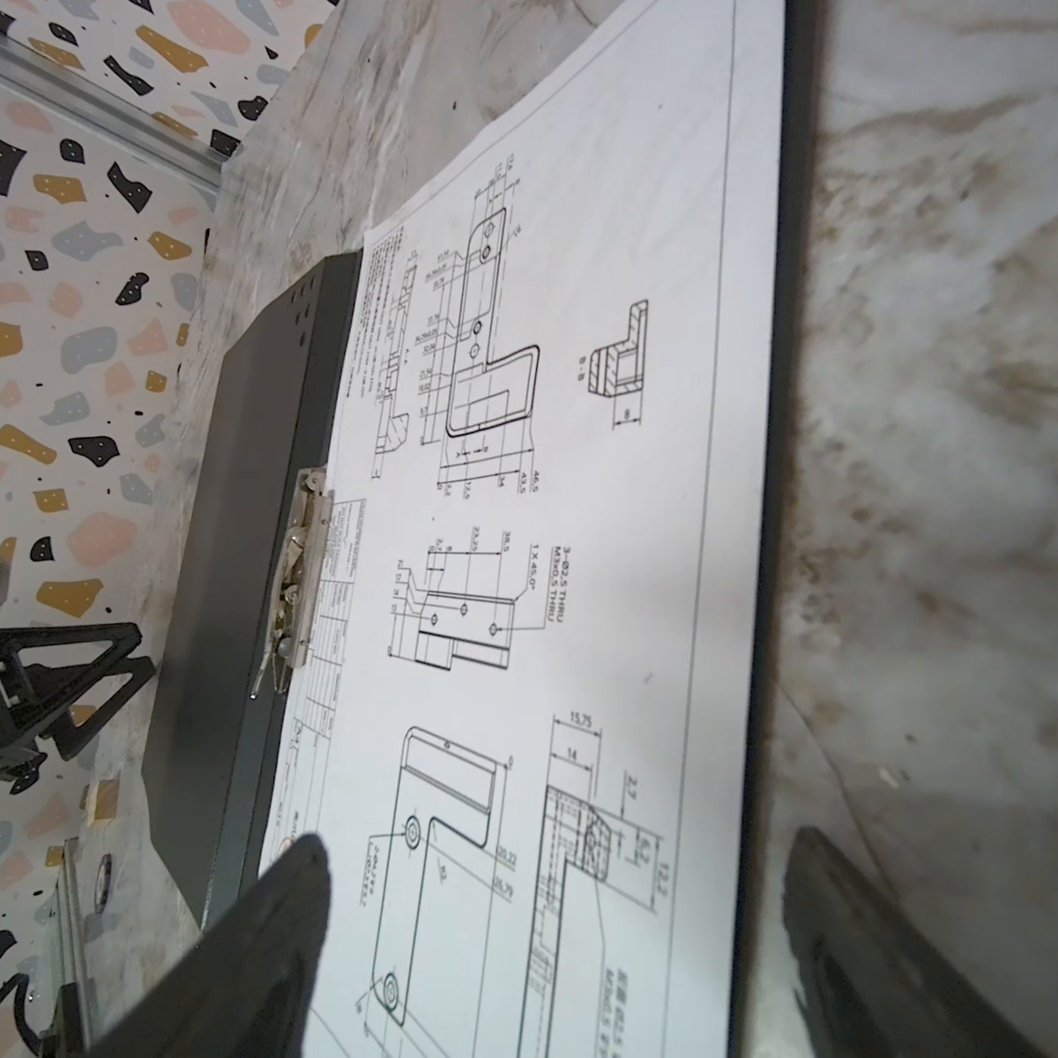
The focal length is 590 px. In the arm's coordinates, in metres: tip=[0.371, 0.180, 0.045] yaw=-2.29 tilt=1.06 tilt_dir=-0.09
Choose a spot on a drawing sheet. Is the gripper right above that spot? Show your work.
Drawing sheet: at (516, 714)
Spot straight below the gripper: (668, 837)
Offset right in the picture ≈ -0.045 m
Offset up in the picture ≈ 0.022 m
Picture right, in the arm's axes = (cos(yaw), sin(yaw)) = (cos(-2.29), sin(-2.29)) = (-0.659, -0.752)
Picture up, in the arm's axes = (-sin(yaw), cos(yaw)) = (0.752, -0.659)
Move = offset right · picture right + offset up · picture up = -0.045 · (-0.659, -0.752) + 0.022 · (0.752, -0.659) = (0.046, 0.019) m
Goal = tip + move = (0.371, 0.180) + (0.046, 0.019) = (0.417, 0.199) m
Distance to move = √(0.046² + 0.019²) = 0.050 m
Lined up (within 0.02 m)? 0.050 ≥ 0.02, so no
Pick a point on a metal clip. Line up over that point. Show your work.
Metal clip: at (310, 504)
Spot straight below the gripper: (668, 837)
Offset right in the picture ≈ -0.190 m
Offset up in the picture ≈ 0.113 m
Picture right, in the arm's axes = (cos(yaw), sin(yaw)) = (cos(-2.29), sin(-2.29)) = (-0.659, -0.752)
Picture up, in the arm's axes = (-sin(yaw), cos(yaw)) = (0.752, -0.659)
Move = offset right · picture right + offset up · picture up = -0.190 · (-0.659, -0.752) + 0.113 · (0.752, -0.659) = (0.210, 0.068) m
Goal = tip + move = (0.371, 0.180) + (0.210, 0.068) = (0.581, 0.248) m
Distance to move = √(0.210² + 0.068²) = 0.221 m
Lined up before moving (within 0.02 m)? 0.221 ≥ 0.02, so no
